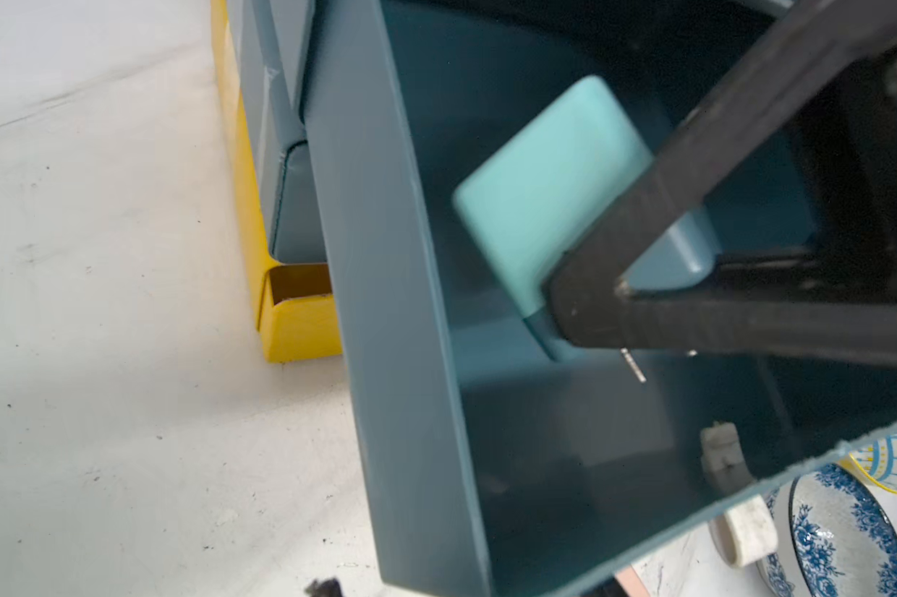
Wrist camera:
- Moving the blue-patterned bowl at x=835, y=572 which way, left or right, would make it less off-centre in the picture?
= left
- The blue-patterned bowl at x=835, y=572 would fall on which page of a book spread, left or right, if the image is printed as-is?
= right
